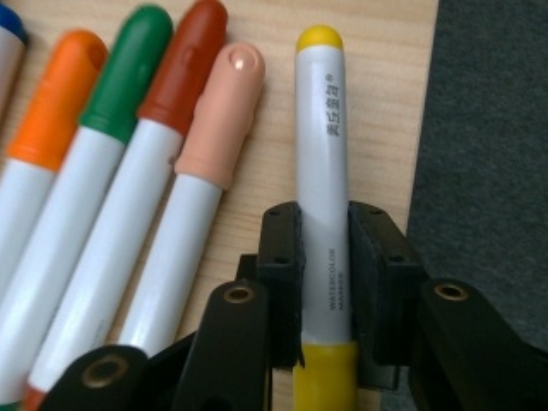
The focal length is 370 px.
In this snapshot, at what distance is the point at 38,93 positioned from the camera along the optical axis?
0.12 metres

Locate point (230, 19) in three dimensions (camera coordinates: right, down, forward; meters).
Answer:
(-0.016, -0.068, 0.136)

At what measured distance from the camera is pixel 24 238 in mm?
117

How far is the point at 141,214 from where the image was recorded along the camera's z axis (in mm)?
114

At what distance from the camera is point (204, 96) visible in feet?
0.38

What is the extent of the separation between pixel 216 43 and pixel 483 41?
0.92m

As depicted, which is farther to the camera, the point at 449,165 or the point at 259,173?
the point at 449,165

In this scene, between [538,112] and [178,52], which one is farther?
[538,112]

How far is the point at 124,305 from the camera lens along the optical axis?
120 millimetres

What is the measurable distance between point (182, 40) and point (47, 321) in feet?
0.31

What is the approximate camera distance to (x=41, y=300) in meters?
0.11

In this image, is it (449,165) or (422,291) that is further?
(449,165)

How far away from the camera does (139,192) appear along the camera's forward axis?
0.11 metres

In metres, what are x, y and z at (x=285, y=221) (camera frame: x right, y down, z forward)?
(0.003, 0.004, 0.085)

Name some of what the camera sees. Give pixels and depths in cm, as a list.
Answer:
- yellow marker (321, 161): 8.9 cm
- peach marker (214, 136): 11.4 cm

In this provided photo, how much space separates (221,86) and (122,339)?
0.266 feet

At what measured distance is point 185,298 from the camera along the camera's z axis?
11.4cm

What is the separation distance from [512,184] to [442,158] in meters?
0.15
